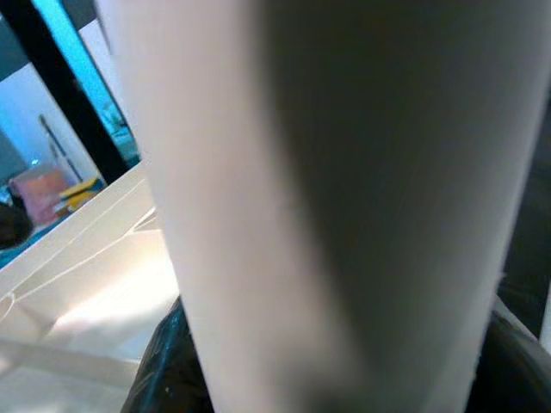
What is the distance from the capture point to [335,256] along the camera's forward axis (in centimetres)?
4.9

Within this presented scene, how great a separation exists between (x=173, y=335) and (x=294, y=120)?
4.6 centimetres

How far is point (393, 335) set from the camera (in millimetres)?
55

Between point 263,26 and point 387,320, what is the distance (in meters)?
0.04

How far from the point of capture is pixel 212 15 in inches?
1.62

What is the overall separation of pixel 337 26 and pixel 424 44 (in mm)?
11

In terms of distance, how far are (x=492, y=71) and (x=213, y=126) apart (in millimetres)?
37

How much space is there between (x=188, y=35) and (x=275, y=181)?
2.1 centimetres

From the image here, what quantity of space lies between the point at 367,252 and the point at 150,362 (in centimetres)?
4.2

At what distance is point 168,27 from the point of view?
0.04 meters

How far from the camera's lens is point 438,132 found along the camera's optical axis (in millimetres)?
45

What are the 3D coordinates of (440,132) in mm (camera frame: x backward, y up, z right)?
(-45, 9, 21)

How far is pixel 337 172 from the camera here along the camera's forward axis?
4.4 centimetres

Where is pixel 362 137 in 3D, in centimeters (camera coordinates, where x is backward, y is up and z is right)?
(-4.3, 0.8, 1.1)

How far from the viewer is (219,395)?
6.1 cm

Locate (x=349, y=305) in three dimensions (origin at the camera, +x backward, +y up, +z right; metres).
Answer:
(-0.052, -0.015, 0.011)

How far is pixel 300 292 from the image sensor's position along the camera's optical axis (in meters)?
0.05

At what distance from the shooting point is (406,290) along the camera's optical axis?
0.05 metres
